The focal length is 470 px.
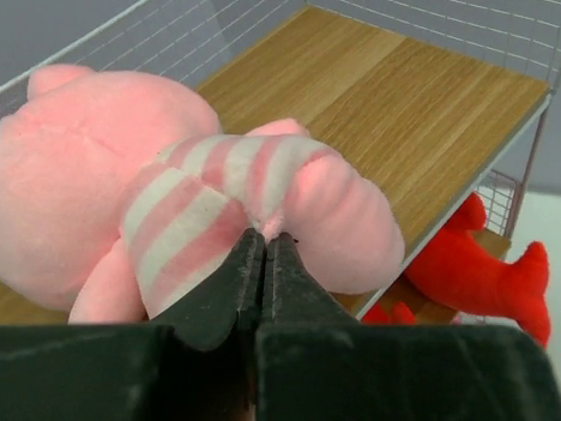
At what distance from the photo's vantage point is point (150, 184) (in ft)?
0.535

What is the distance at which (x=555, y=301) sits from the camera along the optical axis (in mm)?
586

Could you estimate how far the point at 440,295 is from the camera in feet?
1.078

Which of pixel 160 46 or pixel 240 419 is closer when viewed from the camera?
pixel 240 419

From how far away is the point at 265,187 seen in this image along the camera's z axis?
14.5 cm

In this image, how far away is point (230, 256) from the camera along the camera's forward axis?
11.9cm

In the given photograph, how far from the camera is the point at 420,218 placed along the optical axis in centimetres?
22.1

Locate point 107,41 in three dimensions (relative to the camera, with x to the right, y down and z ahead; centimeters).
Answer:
(-9.9, -9.7, 26.5)

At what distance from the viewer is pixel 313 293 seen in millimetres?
93

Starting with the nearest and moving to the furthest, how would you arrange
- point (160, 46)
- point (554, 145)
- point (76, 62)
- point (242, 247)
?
point (242, 247)
point (76, 62)
point (160, 46)
point (554, 145)

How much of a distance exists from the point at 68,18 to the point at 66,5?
1.2cm

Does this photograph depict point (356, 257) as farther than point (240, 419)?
Yes

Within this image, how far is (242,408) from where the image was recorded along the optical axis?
0.070 meters

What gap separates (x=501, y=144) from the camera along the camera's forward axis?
0.241 m

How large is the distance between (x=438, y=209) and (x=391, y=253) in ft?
0.199

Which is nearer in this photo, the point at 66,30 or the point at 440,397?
the point at 440,397

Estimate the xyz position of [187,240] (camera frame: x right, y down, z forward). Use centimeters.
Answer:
(-2.9, 0.9, 14.9)

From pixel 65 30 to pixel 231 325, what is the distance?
0.442m

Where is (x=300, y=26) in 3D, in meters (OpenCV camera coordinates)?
(0.015, -0.135, 0.339)

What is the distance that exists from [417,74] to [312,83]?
0.066 metres

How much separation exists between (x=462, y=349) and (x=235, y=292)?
0.214 feet

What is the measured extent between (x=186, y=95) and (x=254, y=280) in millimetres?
128

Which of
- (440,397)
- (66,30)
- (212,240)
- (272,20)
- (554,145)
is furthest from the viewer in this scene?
(554,145)
